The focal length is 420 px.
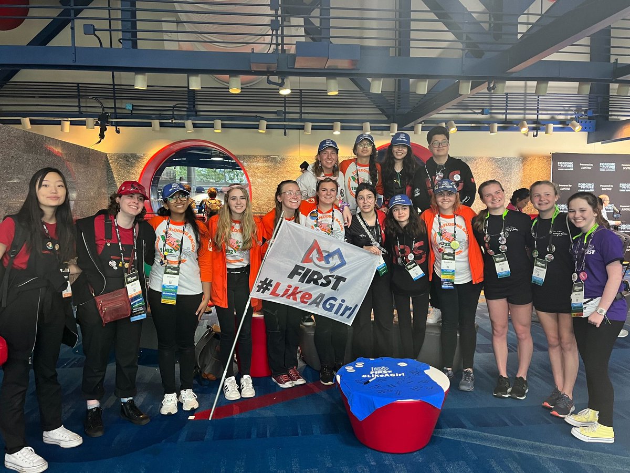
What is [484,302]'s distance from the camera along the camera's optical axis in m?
6.75

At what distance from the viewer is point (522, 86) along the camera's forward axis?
918 cm

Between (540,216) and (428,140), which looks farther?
(428,140)

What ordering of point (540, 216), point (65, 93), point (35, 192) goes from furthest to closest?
point (65, 93) → point (540, 216) → point (35, 192)

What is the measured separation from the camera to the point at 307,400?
3295 mm

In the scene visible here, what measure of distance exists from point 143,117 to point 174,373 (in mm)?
6002

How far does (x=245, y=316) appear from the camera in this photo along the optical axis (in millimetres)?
3379

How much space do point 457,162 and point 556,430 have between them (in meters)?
2.27

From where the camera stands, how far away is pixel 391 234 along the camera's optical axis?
133 inches

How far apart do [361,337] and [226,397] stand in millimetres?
1203

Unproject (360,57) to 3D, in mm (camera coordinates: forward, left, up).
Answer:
(4578, -502, 1960)

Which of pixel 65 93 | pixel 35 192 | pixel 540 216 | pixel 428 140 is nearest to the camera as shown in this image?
pixel 35 192

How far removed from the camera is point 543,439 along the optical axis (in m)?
2.72

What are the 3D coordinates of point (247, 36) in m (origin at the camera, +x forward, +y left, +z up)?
(5.57, 0.90, 2.67)

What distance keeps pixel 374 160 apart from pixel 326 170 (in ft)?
1.48

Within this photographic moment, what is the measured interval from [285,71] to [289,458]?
3.73 metres

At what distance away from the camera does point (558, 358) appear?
3.08 metres

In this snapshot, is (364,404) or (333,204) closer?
(364,404)

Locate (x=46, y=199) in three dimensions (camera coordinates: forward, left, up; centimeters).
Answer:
(245, 157, 22)

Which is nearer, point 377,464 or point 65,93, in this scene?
point 377,464

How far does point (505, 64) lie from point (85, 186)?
729 cm

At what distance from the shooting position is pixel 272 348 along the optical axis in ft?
11.7

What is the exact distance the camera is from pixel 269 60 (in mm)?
4352
